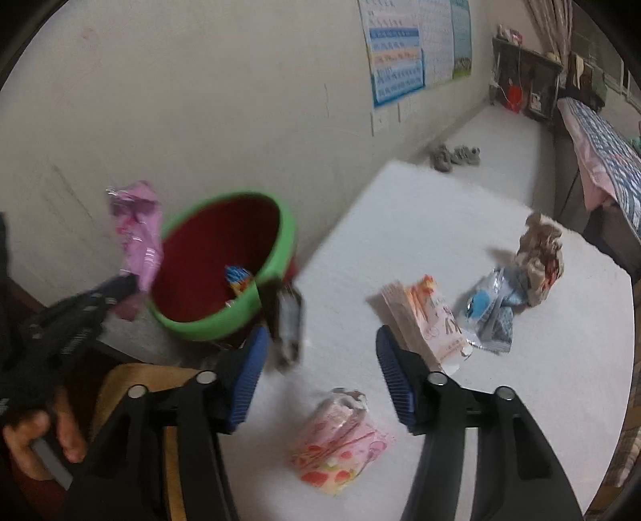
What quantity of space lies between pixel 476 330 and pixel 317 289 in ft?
0.594

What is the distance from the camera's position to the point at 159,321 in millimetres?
263

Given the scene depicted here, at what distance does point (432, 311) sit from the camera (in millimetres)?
205

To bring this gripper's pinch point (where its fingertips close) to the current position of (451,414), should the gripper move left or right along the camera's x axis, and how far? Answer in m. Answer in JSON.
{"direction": "right", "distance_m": 0.035}

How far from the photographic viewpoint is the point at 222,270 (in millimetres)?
462

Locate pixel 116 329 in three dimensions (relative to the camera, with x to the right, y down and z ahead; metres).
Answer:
(-0.497, 0.143, 0.429)

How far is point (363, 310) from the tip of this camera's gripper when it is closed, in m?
0.133

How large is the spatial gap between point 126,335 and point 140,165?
411 mm

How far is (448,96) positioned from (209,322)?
1451 millimetres

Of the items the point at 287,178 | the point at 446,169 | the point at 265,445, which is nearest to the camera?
the point at 265,445

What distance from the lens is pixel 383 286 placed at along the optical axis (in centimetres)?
26.6

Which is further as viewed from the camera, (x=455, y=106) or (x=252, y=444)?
(x=455, y=106)

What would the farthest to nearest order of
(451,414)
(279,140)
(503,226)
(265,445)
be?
1. (279,140)
2. (503,226)
3. (265,445)
4. (451,414)

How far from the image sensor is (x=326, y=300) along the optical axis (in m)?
0.269

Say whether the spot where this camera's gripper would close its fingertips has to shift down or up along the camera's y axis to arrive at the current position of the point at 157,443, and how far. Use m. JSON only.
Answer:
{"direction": "down", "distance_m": 0.017}

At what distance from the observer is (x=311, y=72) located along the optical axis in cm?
44.8

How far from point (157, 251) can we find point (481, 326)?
328 mm

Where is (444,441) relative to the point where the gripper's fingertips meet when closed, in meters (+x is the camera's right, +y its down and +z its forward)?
(0.029, 0.006, -0.085)

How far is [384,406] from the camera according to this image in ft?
0.647

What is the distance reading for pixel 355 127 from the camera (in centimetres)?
65.8

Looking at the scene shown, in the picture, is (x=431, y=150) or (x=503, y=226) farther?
(x=431, y=150)

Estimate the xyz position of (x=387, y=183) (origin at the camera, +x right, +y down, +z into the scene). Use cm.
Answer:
(10.2, -13.5, 35.6)

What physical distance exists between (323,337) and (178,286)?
0.288 metres

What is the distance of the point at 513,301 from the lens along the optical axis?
0.197 meters

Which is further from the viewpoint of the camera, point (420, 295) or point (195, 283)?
point (195, 283)

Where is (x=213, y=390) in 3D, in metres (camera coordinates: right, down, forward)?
(-0.037, 0.041, 0.071)

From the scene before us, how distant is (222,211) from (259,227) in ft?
0.237
